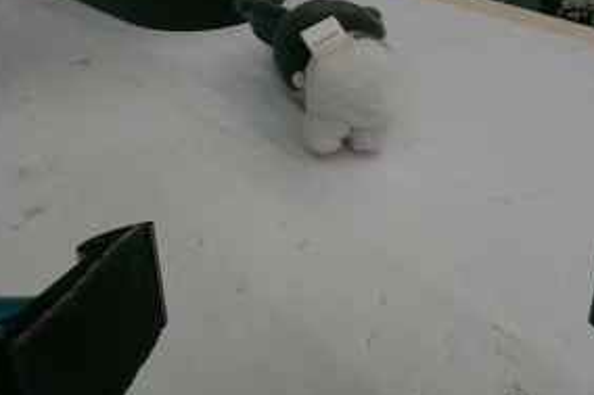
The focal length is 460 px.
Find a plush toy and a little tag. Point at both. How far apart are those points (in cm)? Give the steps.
Plush toy: at (341, 80), depth ~ 20.6 cm
Little tag: at (327, 38), depth ~ 20.7 cm
Offset across the image ~ 2.0 cm
Depth offset = 20.7 - 20.6 = 0.1 cm
Total distance = sqrt(offset across the image**2 + depth offset**2) = sqrt(2.0**2 + 0.1**2) = 2.0 cm
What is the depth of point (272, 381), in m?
0.157
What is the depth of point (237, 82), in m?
0.291
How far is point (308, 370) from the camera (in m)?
0.160
